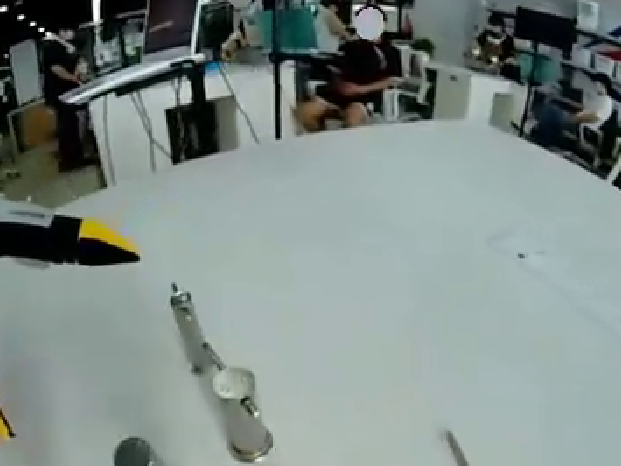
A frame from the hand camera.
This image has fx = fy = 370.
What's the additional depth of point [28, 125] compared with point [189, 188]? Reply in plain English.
The camera's distance to point [28, 125] is greater than its distance to point [189, 188] by 295.2 cm.
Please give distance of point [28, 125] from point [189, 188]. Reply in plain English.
The distance separating point [28, 125] and point [189, 188] is roughly 459.1 cm.
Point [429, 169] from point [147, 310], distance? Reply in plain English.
From point [429, 169] to point [147, 310] it is 47.9 cm.
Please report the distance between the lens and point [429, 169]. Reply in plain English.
The image puts point [429, 169] at a depth of 58.9 cm.
